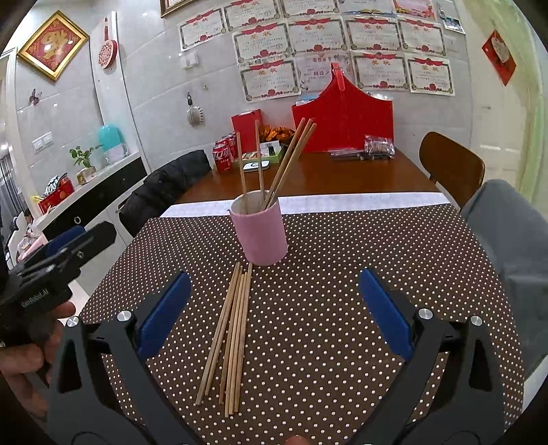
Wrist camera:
Input: Locate a pink cup with one point.
Output: (x=261, y=233)
Input: Please report the distance between the lens and the spot at (x=273, y=276). Report lengths in centimeters. Leave out the unit.
Output: 34.0
Input: How far is the loose chopsticks at (x=230, y=337) from me, looking through this camera? Report lengths in centimeters. Leave out the unit.
Output: 24.9
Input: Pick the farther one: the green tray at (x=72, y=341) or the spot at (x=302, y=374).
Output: No green tray in view
Input: Where in the image can you see any table?
Output: (x=325, y=174)
